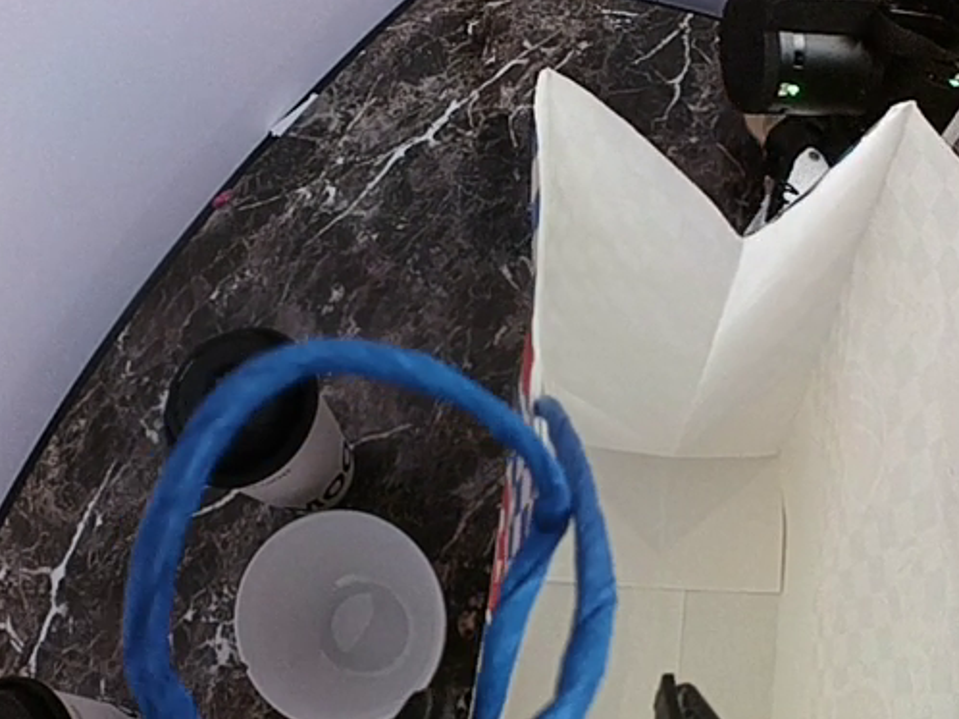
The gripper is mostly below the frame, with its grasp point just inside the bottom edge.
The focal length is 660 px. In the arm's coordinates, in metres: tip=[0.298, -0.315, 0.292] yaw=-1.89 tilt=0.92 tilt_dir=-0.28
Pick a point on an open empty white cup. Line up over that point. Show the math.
Open empty white cup: pixel (339, 619)
Where the gripper would land: (577, 701)
Offset right in the picture ≈ -0.137 m
Offset up in the picture ≈ 0.043 m
Picture right, in the arm's axes = (cos(yaw), sin(yaw)) = (cos(-1.89), sin(-1.89)) = (-0.314, -0.949)
Picture up, in the arm's axes = (-sin(yaw), cos(yaw)) = (0.949, -0.314)
Move = offset right × picture right + offset up × picture up = -0.137 × (-0.314, -0.949) + 0.043 × (0.949, -0.314) = (0.084, 0.117) m
Goal = tip + move = (0.298, -0.315) + (0.084, 0.117) = (0.382, -0.198) m
Distance to move = √(0.084² + 0.117²) = 0.144 m
Lined up before moving (within 0.02 m)? 0.144 ≥ 0.02, so no
